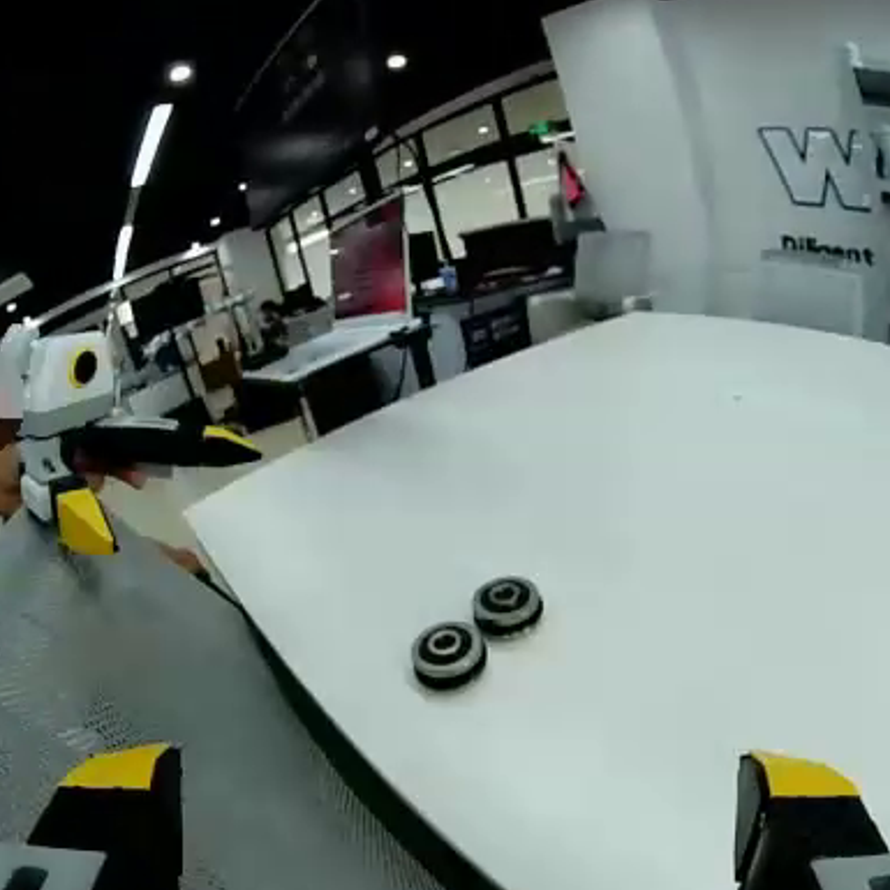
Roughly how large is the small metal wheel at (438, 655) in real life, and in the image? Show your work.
Real size ≈ 4.2 cm
Edge pixels: (412, 655), (486, 655)
Apparent size = 486 - 412 = 74 px
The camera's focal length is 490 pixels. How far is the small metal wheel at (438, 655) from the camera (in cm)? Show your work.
Depth = focal length · real size / apparent size = 490 · 4.2 / 74 = 27.8 cm
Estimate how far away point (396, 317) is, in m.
0.792
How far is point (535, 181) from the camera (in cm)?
312.4
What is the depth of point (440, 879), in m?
0.187
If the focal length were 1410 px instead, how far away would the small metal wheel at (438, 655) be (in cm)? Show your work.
Depth = focal length · real size / apparent size = 1410 · 4.2 / 74 = 80.0 cm
